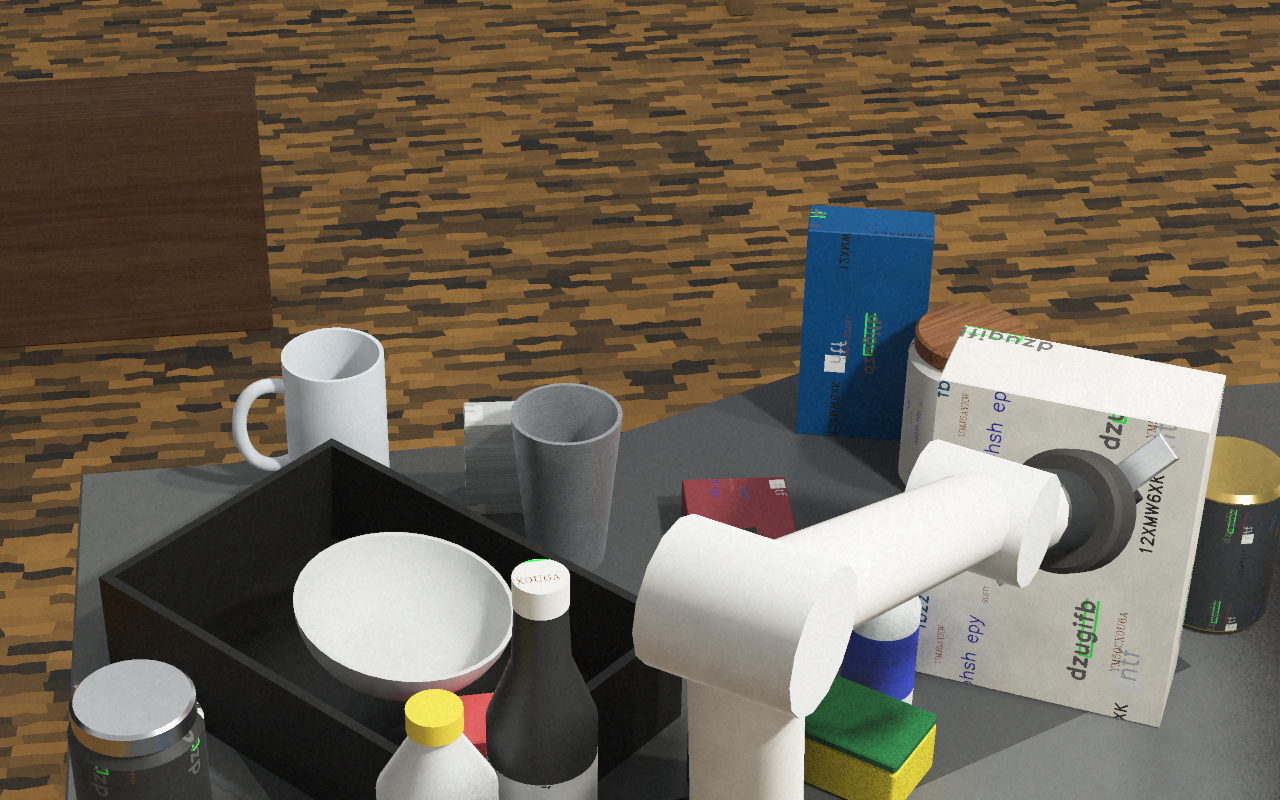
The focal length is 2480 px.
From the camera's point of view, is the cup at (567, 467) or the jar at (138, 735) farther away? Tell me briefly.
I think the cup.
Identify whichever of the box at (1110, 609) and the bottle at (542, 698) lies farther from the camera. Tell me briefly.
The box.
What is the distance between the camera and point (908, 435)? (Unit: m) Round it. Tell me briefly.
The depth is 1.7 metres.
Is it point (32, 699) or point (1113, 600) that's farther from the camera? Tell me briefly.
Point (32, 699) is further.
Hey, which is nearer the camera, point (726, 214) or point (354, 442)? Tell me briefly.
Point (354, 442) is nearer.
How far is point (173, 736) from where the picture was taken? (Unit: m) Round it. Tell me briefly.
Approximately 1.3 metres.
What's the camera depth reading for point (213, 747)? (Unit: m) Round it. Tell me briefly.
1.5 metres, roughly.
